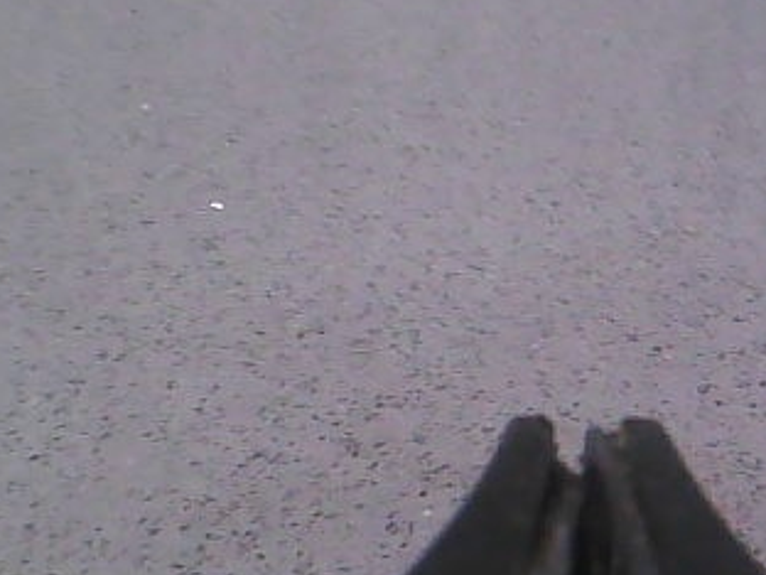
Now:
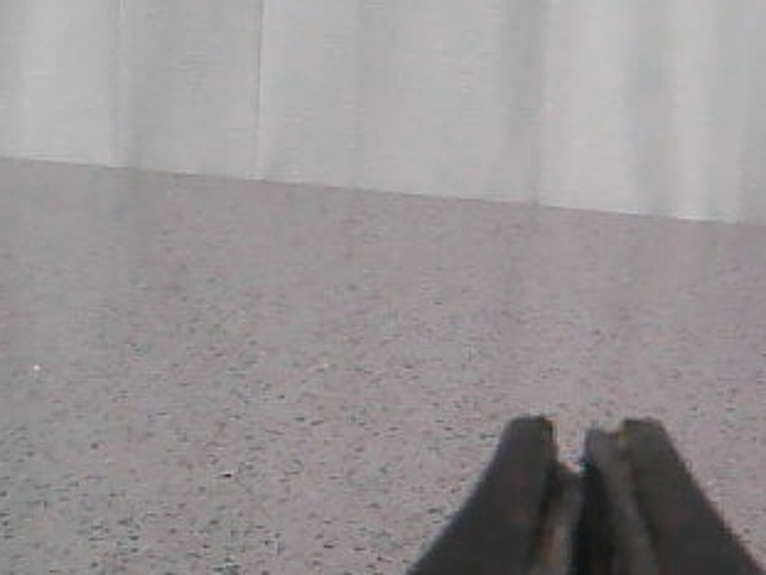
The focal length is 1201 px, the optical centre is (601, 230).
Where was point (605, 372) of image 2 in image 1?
[420, 203]
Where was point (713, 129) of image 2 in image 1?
out of view
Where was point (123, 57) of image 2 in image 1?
out of view
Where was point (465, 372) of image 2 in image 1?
[272, 238]
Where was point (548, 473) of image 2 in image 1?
on the gripper
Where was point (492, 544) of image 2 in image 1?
on the gripper
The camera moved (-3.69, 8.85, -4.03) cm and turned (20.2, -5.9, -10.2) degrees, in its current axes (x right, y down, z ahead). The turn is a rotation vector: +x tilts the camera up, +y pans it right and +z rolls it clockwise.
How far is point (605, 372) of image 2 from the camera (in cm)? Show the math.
Same point in image 1: (420, 203)
Lens distortion: small
Without the rotation = (420, 203) rotated by (-20.2, 5.9, 10.2) degrees = (508, 615)
Disparity in y = 615 - 372 = 243 px
Pixels from centre = 615 - 230 = 385 px
Depth = (focal length × move down - pixels from centre × move ahead) / disparity = (1201 × 8.85 - 385 × (-4.03)) / 243 = (10628.85 - (-1551.55)) / 243 = 12180.4 / 243 = 50.1 cm
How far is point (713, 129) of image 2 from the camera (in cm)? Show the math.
Same point in image 1: out of view, so can't triangulate
Estimated depth ≈ 77.9 cm
